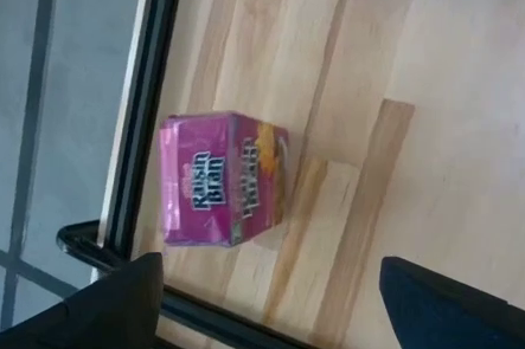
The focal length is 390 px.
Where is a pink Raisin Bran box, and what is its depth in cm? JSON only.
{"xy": [223, 148], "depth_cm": 19.5}
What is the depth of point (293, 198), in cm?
31.0
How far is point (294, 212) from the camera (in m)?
0.311
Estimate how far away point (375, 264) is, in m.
0.292
